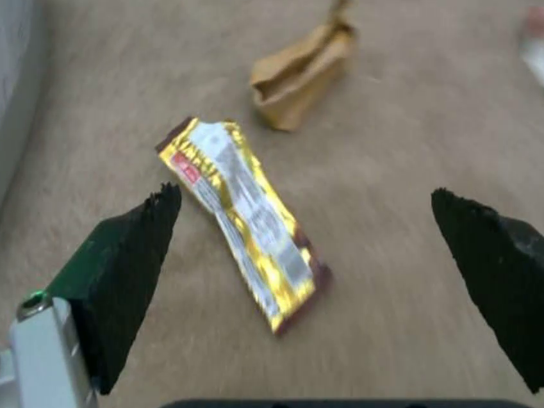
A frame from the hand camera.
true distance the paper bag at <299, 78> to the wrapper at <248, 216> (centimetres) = 14.9
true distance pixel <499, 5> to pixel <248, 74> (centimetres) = 51.3
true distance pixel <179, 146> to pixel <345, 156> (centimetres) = 20.9
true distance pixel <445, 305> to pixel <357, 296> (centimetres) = 10.9
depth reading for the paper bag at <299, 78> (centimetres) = 39.1
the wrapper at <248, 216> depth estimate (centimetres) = 35.1
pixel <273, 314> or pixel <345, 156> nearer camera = pixel <273, 314>
